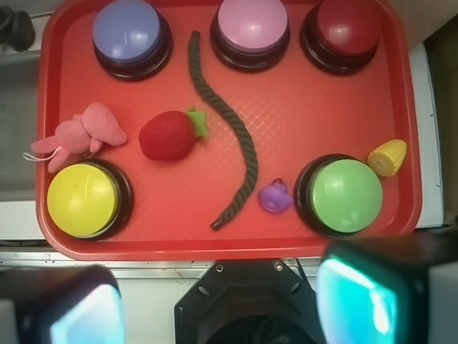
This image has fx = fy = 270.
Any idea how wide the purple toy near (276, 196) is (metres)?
Around 0.030 m across.
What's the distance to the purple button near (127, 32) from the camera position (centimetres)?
About 25.8 cm from the camera.
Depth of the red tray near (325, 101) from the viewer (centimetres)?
29.4 cm from the camera.
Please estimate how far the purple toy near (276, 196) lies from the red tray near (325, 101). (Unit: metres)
Roughly 0.127 m in a straight line.
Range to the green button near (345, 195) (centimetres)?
Looks like 25.6 cm.
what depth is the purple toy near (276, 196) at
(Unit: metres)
The depth is 0.260 m.
